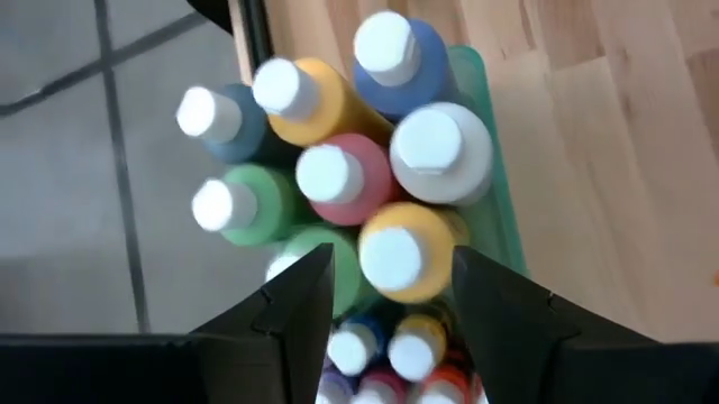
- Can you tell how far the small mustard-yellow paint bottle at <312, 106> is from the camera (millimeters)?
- 192 mm.
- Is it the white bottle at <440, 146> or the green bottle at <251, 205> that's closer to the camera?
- The white bottle.
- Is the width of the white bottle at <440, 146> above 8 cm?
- No.
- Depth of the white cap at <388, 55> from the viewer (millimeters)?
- 156 mm.
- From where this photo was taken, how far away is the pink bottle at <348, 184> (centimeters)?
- 16.8 cm.
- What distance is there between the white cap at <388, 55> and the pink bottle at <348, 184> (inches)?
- 2.3 in.
